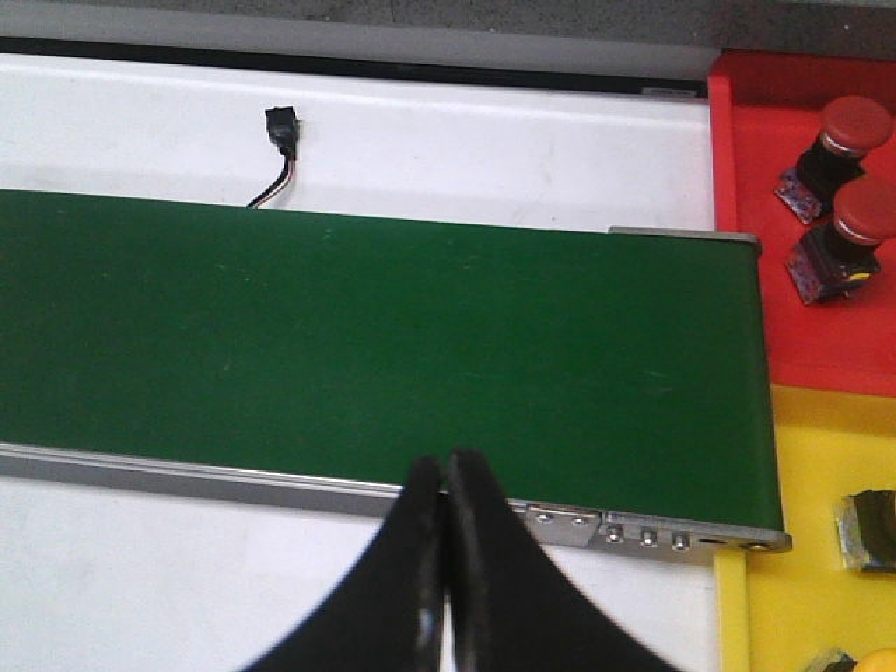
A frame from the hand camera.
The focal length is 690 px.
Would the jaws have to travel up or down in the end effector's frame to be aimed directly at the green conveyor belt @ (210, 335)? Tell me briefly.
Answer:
It's down.
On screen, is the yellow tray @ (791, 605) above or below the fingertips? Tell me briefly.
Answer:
In the image, the yellow tray @ (791, 605) is below the fingertips.
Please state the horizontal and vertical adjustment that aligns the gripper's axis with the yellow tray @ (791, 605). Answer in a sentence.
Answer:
Pointing the fingers straight at the yellow tray calls for a shift of 166 mm to the right and 180 mm down.
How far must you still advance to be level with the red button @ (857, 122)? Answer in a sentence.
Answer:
To be level with the red button @ (857, 122), the gripper must still advance 304 mm.
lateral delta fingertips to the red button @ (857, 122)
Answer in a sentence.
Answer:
Lining my fingers up with the red button @ (857, 122) takes a sideways move of 225 mm to the right.
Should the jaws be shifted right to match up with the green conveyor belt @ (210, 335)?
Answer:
no
